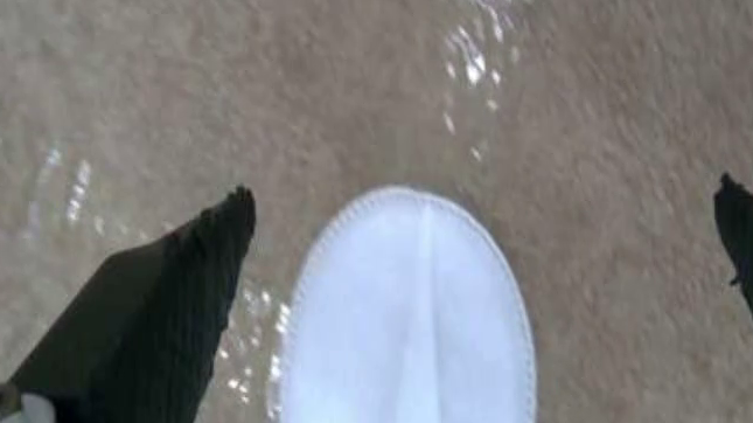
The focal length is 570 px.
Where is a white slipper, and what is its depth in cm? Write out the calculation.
Pixel: (408, 354)
Endpoints: (282, 382), (535, 385)
Apparent span = √((535 − 282)² + (385 − 382)²) = 253 px
True span ≈ 11.4 cm
Depth = focal length × true span / apparent span = 570 × 11.4 / 253 = 25.7 cm
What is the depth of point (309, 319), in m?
0.252
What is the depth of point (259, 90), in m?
0.260
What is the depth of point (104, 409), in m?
0.071
